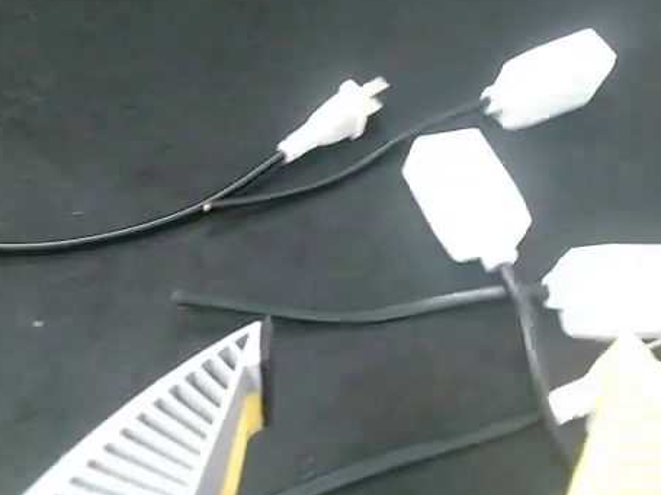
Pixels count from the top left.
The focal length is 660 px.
Measured in 3D, the distance from the plug @ (x=339, y=116) to the sockets @ (x=469, y=193) is 6 cm.
Measured in 3D, the distance from pixel (x=164, y=122) to pixel (x=211, y=211) is 4 cm.
Measured in 3D, the distance from pixel (x=175, y=77) to pixel (x=376, y=67) is 8 cm.
Measured in 3D, the distance from pixel (x=177, y=395) to pixel (x=179, y=352) is 10 cm.
